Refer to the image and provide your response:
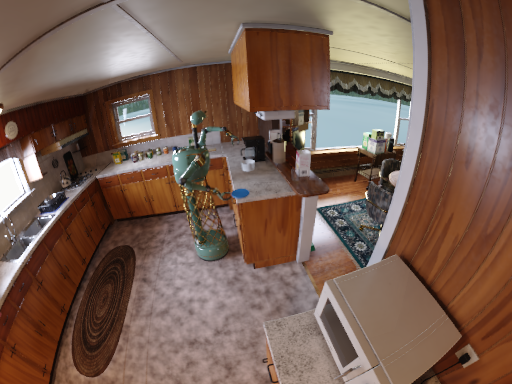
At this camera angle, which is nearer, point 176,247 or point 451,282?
point 451,282

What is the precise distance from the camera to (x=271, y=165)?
2.273 m

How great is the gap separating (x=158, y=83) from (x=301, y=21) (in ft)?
8.075

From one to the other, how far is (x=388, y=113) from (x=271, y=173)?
2755.9cm

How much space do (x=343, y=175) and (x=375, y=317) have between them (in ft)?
12.699

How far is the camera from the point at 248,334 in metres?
1.456

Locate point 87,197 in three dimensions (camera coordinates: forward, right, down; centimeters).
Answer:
(219.6, -237.0, 7.7)

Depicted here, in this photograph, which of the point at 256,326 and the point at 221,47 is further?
the point at 221,47

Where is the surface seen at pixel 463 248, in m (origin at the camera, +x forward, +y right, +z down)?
(0.388, 0.654, 0.178)

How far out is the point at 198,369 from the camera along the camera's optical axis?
1.150 metres

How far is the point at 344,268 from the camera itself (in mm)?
2014

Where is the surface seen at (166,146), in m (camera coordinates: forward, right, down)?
(2.965, -1.412, -0.718)

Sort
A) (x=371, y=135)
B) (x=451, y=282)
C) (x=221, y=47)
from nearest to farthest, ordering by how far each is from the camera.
(x=451, y=282) → (x=221, y=47) → (x=371, y=135)

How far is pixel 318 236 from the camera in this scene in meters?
2.519

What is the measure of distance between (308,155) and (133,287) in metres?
2.329

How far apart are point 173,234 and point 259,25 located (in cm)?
263.5

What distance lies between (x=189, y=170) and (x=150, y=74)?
6.958 ft

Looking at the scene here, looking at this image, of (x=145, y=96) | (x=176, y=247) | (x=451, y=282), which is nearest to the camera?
(x=451, y=282)

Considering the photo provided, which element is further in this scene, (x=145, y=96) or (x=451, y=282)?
(x=145, y=96)

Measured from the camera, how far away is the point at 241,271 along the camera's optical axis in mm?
2102

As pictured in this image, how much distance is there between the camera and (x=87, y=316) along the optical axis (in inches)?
54.54

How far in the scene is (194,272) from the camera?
2091 millimetres

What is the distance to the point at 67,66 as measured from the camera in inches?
32.57
